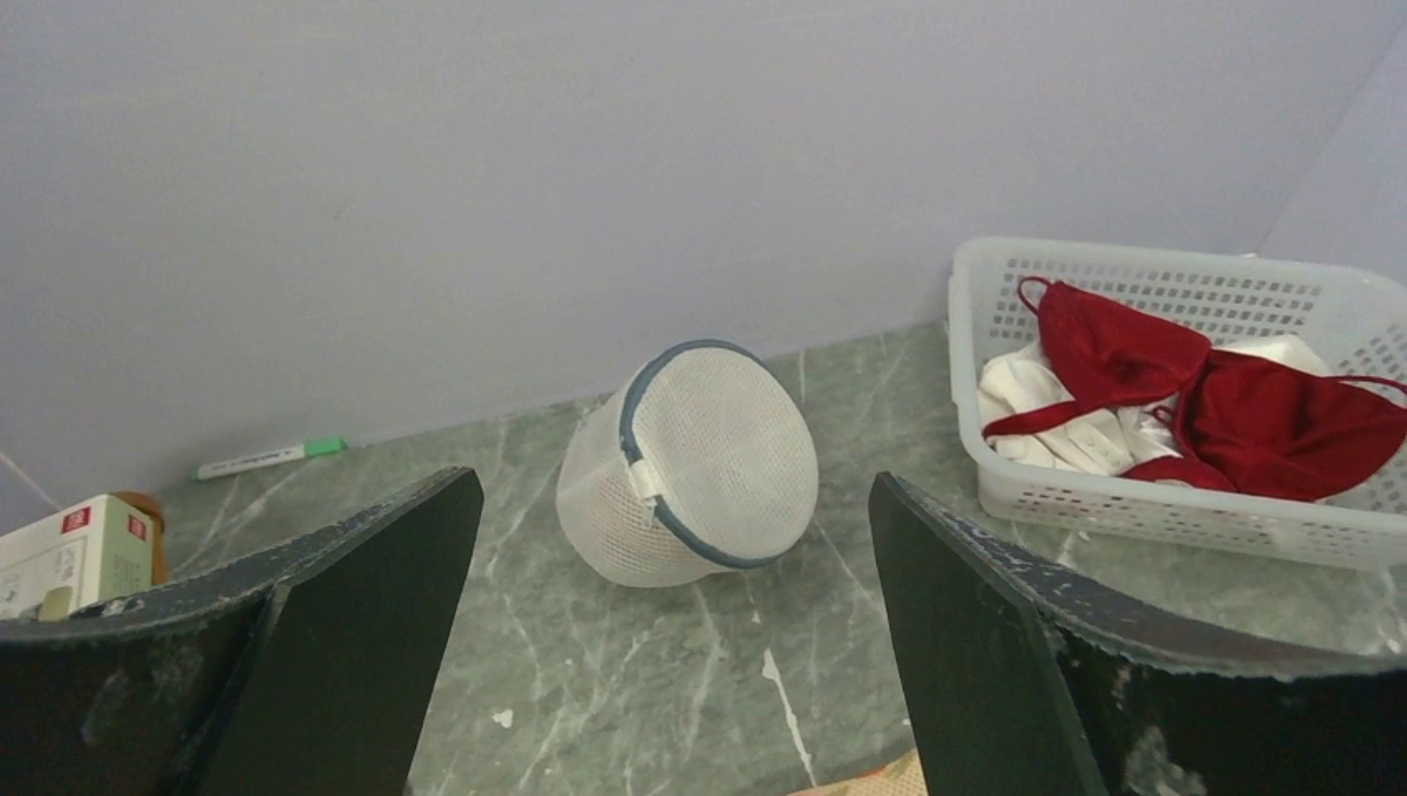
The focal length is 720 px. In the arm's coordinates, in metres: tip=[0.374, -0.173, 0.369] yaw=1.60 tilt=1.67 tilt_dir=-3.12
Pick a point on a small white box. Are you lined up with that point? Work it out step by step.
Small white box: at (80, 551)
Spot straight below the gripper: below the picture
Error right in the picture ~ -0.296 m
Error up in the picture ~ 0.093 m
Picture right, in the arm's axes = (cos(yaw), sin(yaw)) = (cos(1.60), sin(1.60)) = (-0.029, 1.000)
Picture up, in the arm's axes = (-sin(yaw), cos(yaw)) = (-1.000, -0.029)
Move = error right * picture right + error up * picture up = -0.296 * (-0.029, 1.000) + 0.093 * (-1.000, -0.029) = (-0.084, -0.299) m
Goal = tip + move = (0.374, -0.173) + (-0.084, -0.299) = (0.290, -0.472) m
Length of the move = sqrt((-0.084)**2 + (-0.299)**2) = 0.311 m
Lined up (within 0.02 m)? 0.311 >= 0.02, so no
